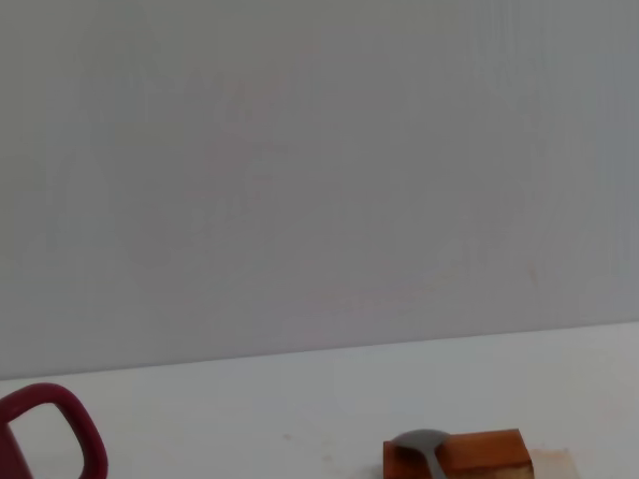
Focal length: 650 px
Input: In this picture, how far from the camera is point (35, 267)? (Unit: cm)
Output: That's 47 centimetres.
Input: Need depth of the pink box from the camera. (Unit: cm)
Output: I don't see the pink box anywhere in the frame.
Input: Distance from point (260, 32) to the orange-brown block seen at (460, 467)? (Unit: cm)
Output: They're about 28 centimetres apart.
Input: distance from camera to point (130, 5)? (Unit: cm)
Output: Maybe 40 centimetres.
